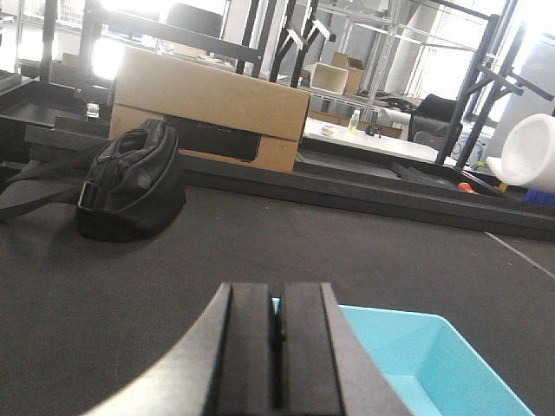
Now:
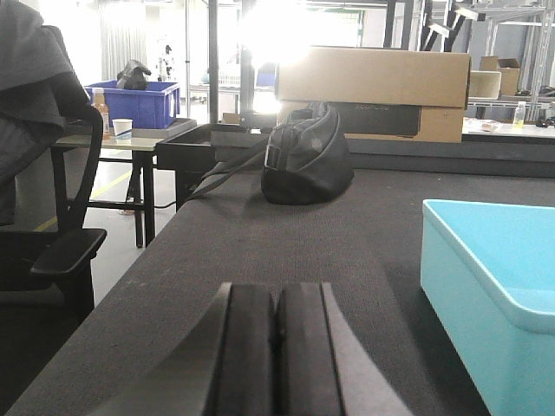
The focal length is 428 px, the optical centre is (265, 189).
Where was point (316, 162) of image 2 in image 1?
[140, 202]
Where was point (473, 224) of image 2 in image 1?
hidden
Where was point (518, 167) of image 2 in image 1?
[333, 202]
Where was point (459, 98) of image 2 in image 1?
[295, 132]
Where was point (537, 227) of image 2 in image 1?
hidden
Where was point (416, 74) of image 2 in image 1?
[259, 103]
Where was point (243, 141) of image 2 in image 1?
[67, 142]
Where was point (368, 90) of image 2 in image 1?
[213, 110]
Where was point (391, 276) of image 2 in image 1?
hidden
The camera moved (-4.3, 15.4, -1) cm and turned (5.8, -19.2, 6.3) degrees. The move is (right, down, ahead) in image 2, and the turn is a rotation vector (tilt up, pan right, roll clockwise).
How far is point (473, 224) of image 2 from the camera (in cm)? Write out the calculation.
In image 1: hidden, so can't triangulate
Estimated depth ~ 48.3 cm
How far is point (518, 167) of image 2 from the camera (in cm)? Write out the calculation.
In image 1: (333, 202)
Lens distortion: small
With the camera's turn undone = (333, 202) rotated by (-5.8, 19.2, -6.3) degrees = (500, 233)
Parallax in y = 233 - 167 = 66 px
Pixels from centre = 233 - 189 = 44 px
Depth = (focal length * move down - pixels from centre * move ahead) / parallax = (428 * 15.4 - 44 * (-1)) / 66 = (6591.2 - (-44)) / 66 = 6635.2 / 66 = 100.5 cm
